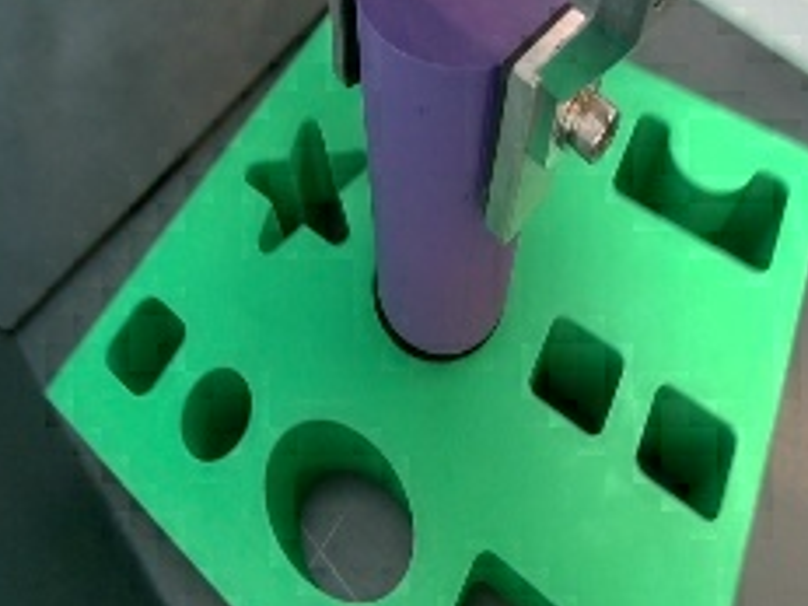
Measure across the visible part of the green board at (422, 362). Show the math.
Physical size ~ 24.4 cm
Edges: (119, 294), (767, 440)
Apparent size = sqrt((767 - 119)**2 + (440 - 294)**2) = 664 px
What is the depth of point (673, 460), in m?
0.214
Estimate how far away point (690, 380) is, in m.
0.190
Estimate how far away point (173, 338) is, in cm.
24.2
